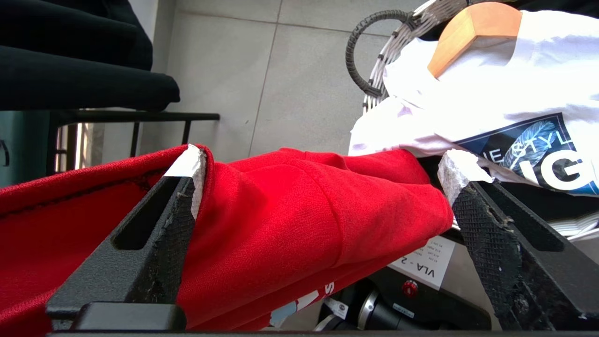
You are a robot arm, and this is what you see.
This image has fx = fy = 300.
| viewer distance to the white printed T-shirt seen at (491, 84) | 40.1 cm |
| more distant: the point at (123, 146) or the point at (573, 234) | The point at (123, 146) |
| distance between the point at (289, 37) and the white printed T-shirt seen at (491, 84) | 74.8 cm |
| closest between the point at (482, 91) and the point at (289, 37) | The point at (482, 91) |
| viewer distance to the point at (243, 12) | 112.1 cm |
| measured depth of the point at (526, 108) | 36.3 cm |
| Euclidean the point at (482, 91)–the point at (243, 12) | 97.5 cm |
